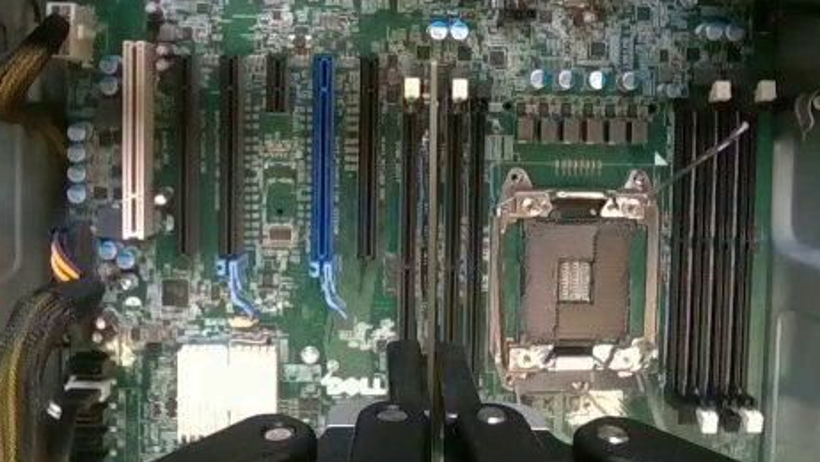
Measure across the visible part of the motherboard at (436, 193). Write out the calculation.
Physical size ~ 31.7 cm
Endpoints: (67, 199), (767, 188)
Size in pixels = sqrt((767 - 67)**2 + (199 - 188)**2) = 700 px
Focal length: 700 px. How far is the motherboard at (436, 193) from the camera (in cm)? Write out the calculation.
Depth = focal length * physical size / size in pixels = 700 * 31.7 / 700 = 31.7 cm
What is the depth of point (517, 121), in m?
0.311
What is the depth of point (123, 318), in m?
0.319
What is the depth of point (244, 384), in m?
0.315
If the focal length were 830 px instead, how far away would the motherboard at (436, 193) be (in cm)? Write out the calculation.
Depth = focal length * physical size / size in pixels = 830 * 31.7 / 700 = 37.6 cm
